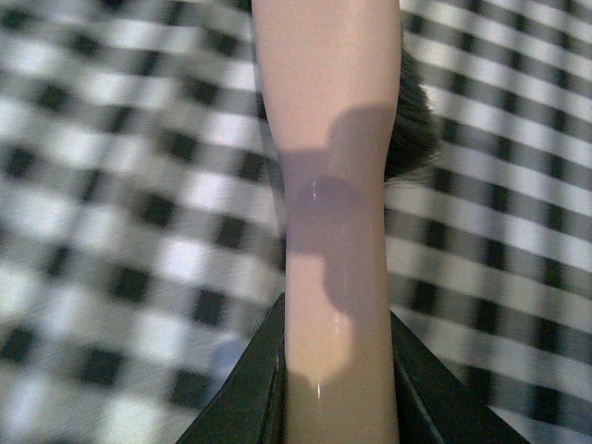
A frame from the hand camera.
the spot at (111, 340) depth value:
11.0 cm
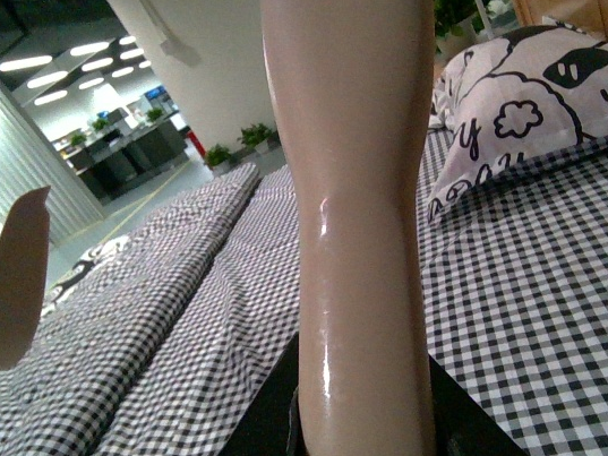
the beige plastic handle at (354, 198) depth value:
8.3 cm
